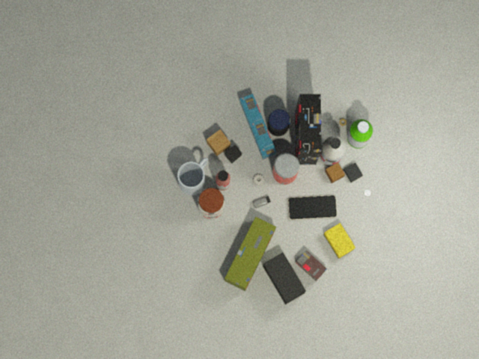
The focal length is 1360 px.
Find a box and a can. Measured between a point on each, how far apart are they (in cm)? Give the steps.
Box: at (257, 126), depth: about 401.8 cm
Can: at (286, 168), depth: about 392.9 cm
Difference in the image plane: about 14.8 cm
Depth difference = 401.8 - 392.9 = 8.9 cm
Straight-line distance = sqrt(difference in the image plane^2 + depth difference^2) = sqrt(14.8^2 + 8.9^2) = 17.3 cm
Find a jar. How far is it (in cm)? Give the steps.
Position in the image: (211, 203)
Opposite edges: (197, 203), (224, 203)
Apparent size = 224 - 197 = 27 px
Physical size: about 7.5 cm
Depth = focal length * physical size / apparent size = 1360 * 7.5 / 27 = 377.8 cm
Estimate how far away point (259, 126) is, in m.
4.02
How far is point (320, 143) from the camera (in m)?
3.84
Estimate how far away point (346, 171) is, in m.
4.02
